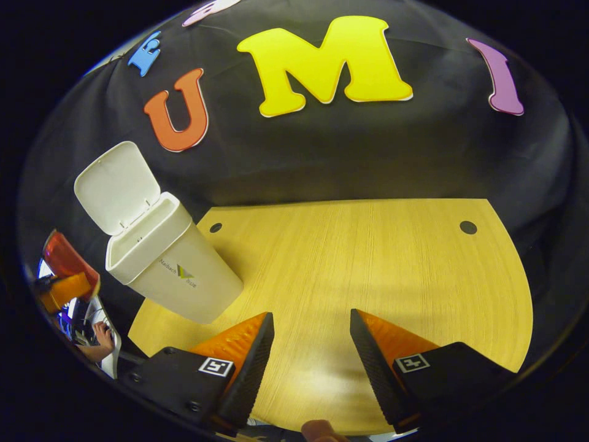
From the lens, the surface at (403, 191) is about 51.8 cm away.
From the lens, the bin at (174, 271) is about 30.7 cm away.
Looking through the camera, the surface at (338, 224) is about 54.4 cm away.
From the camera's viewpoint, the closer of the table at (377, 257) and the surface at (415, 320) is the surface at (415, 320).
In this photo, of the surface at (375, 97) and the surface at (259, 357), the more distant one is the surface at (375, 97).
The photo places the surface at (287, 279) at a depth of 44.8 cm.
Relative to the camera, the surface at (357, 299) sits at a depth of 35.5 cm.
